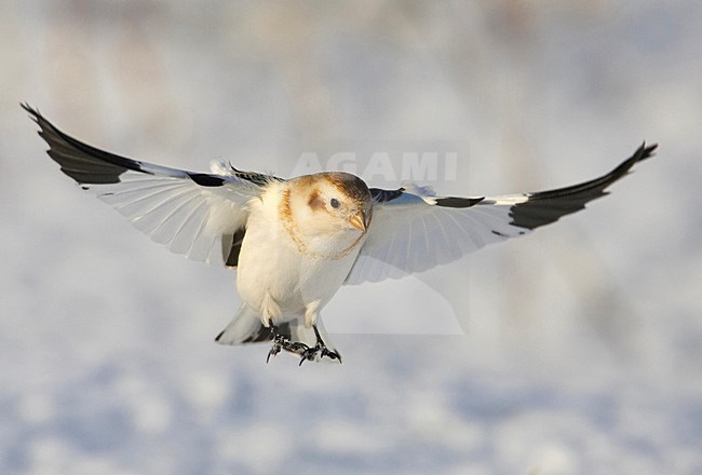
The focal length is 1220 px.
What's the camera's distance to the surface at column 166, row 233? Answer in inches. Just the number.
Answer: 23.0
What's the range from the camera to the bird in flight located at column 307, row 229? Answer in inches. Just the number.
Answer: 22.1
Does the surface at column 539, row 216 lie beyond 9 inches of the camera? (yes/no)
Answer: yes
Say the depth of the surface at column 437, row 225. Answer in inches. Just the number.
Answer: 24.1
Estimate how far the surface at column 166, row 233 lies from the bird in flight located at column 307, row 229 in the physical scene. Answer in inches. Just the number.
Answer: 2.9
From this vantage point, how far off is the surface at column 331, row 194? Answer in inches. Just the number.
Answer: 21.8
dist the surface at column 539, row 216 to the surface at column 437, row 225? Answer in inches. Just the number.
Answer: 2.0
